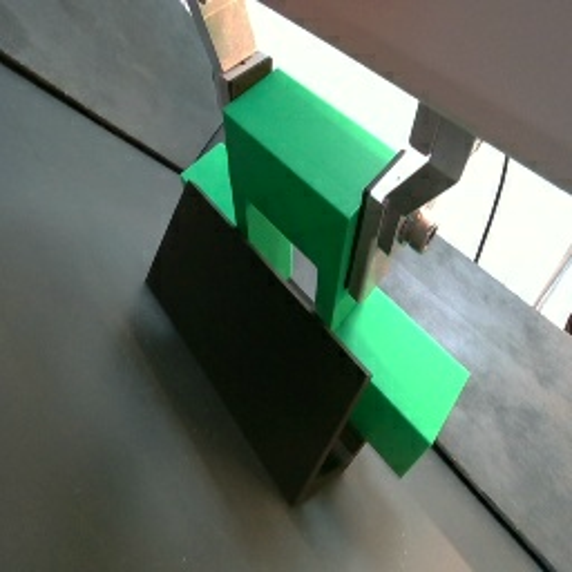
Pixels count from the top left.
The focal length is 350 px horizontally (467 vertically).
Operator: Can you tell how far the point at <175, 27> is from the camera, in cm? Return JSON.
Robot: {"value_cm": 50.8}
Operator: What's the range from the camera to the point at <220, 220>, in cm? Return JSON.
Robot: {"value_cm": 16.8}
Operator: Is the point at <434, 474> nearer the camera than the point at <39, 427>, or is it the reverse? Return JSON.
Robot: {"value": "point at <39, 427>"}
